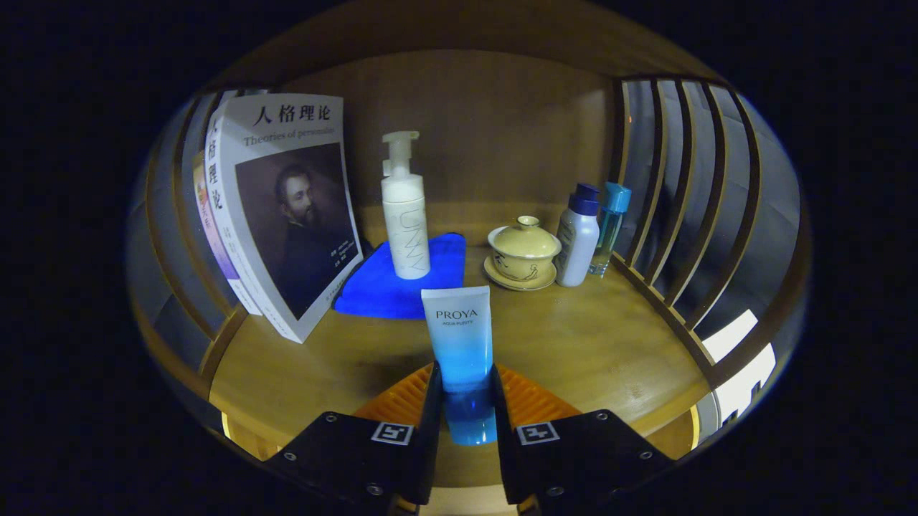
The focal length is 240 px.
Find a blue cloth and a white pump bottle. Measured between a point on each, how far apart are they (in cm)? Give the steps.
Blue cloth: pixel (401, 287), depth ≈ 23.2 cm
White pump bottle: pixel (404, 222), depth ≈ 21.4 cm
Difference in the image plane ≈ 7.2 cm
Depth difference = 23.2 − 21.4 = 1.8 cm
Total distance = √(difference in the image plane² + depth difference²) = √(7.2² + 1.8²) = 7.4 cm
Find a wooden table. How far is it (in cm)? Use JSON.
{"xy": [595, 344], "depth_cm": 18.7}
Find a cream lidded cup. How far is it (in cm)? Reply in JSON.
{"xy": [523, 251], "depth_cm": 22.4}
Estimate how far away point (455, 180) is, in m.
0.29
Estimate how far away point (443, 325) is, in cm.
11.9
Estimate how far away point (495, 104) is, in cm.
23.0
